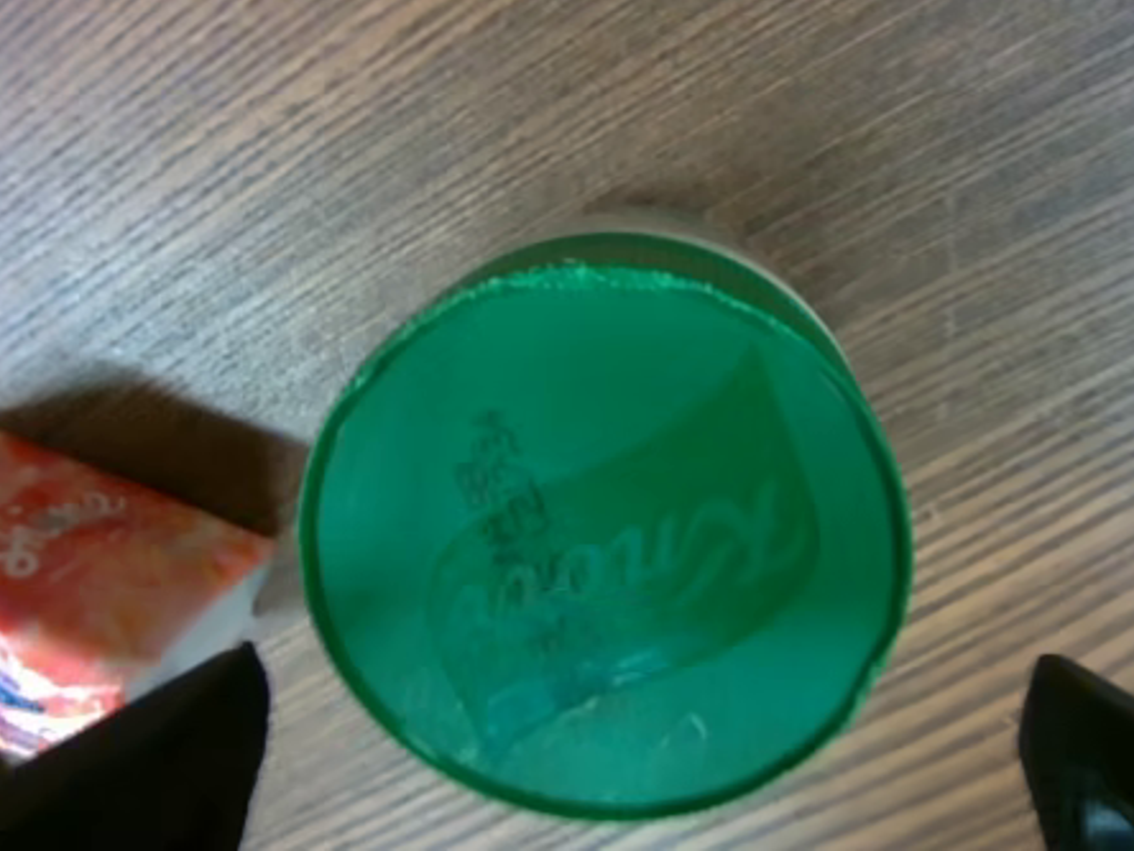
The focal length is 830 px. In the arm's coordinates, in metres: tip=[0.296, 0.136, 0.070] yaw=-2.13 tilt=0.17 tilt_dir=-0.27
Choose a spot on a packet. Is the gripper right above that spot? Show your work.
Packet: at (42, 586)
Spot straight below the gripper: (641, 692)
Gap right in the image ≈ -0.104 m
Gap up in the image ≈ -0.011 m, ignoring height (the point only appears above the landing spot because of the viewpoint)
Image right, in the arm's axes = (cos(yaw), sin(yaw)) = (cos(-2.13), sin(-2.13)) = (-0.531, -0.848)
Image up, in the arm's axes = (-sin(yaw), cos(yaw)) = (0.848, -0.531)
Move = gap right * image right + gap up * image up = -0.104 * (-0.531, -0.848) + (-0.011) * (0.848, -0.531) = (0.046, 0.094) m
New position = tip + move = (0.296, 0.136) + (0.046, 0.094) = (0.342, 0.230) m
Length of the move = sqrt(0.046^2 + 0.094^2) = 0.105 m
Lined up (within 0.02 m)? 0.105 >= 0.02, so no
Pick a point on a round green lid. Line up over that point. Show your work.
Round green lid: at (609, 540)
Spot straight below the gripper: (641, 692)
Gap right in the image ≈ -0.004 m
Gap up in the image ≈ 0.019 m
Image right, in the arm's axes = (cos(yaw), sin(yaw)) = (cos(-2.13), sin(-2.13)) = (-0.531, -0.848)
Image up, in the arm's axes = (-sin(yaw), cos(yaw)) = (0.848, -0.531)
Move = gap right * image right + gap up * image up = -0.004 * (-0.531, -0.848) + 0.019 * (0.848, -0.531) = (0.018, -0.007) m
New position = tip + move = (0.296, 0.136) + (0.018, -0.007) = (0.314, 0.129) m
Length of the move = sqrt(0.018^2 + (-0.007)^2) = 0.019 m
Lined up before moving (within 0.02 m)? 0.019 < 0.02, so yes
